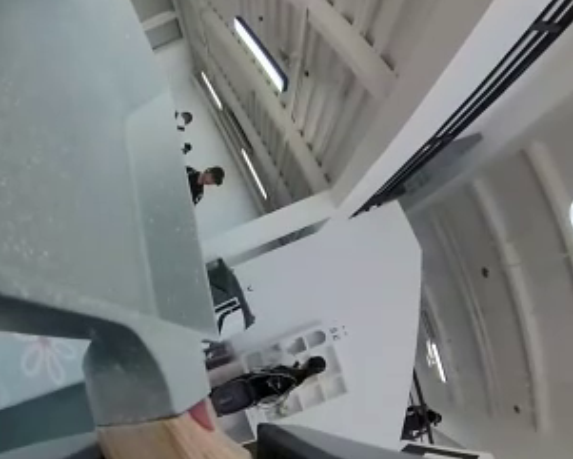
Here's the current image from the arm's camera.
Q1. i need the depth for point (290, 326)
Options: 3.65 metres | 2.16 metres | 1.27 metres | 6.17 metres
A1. 3.65 metres

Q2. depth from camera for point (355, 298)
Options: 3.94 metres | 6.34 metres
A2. 3.94 metres

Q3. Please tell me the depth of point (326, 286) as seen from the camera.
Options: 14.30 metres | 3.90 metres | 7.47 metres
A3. 3.90 metres

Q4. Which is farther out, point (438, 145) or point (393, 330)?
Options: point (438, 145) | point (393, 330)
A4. point (393, 330)

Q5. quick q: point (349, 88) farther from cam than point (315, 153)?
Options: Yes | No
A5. No

